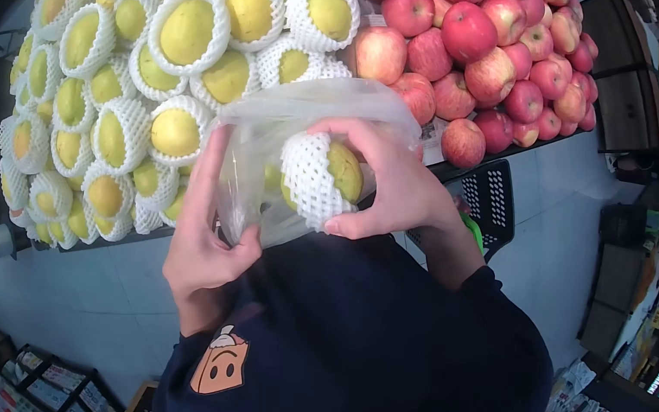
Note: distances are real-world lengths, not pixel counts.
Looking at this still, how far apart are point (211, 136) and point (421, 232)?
9.51 inches

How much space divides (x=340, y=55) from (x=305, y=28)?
132mm

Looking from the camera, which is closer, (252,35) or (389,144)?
(389,144)

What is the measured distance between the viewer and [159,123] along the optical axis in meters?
0.260

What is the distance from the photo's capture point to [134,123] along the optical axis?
23.8 cm

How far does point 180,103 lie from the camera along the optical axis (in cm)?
25.8

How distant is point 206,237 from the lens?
0.195m

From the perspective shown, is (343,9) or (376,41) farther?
(376,41)

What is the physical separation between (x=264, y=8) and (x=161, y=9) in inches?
4.60

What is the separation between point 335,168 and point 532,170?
2167 millimetres

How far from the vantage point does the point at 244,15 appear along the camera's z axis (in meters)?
0.222

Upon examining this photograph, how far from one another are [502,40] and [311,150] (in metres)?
0.358

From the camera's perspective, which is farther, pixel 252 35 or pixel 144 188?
pixel 144 188

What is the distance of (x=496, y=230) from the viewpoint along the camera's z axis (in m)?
1.096

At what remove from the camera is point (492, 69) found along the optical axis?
28.6cm

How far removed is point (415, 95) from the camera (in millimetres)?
338

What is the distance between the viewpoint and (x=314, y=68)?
0.303 metres

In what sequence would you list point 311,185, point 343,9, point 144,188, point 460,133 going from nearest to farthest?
point 311,185
point 343,9
point 144,188
point 460,133

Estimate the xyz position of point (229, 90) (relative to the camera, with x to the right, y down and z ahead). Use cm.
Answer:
(-12.0, -13.4, 27.9)

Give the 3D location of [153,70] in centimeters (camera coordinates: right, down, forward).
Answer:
(-21.4, -15.5, 23.9)

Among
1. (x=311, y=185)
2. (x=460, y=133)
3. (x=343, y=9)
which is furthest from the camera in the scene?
(x=460, y=133)

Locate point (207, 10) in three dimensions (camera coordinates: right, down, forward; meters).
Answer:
(-0.127, -0.195, 0.197)

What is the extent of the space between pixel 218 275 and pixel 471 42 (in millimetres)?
387
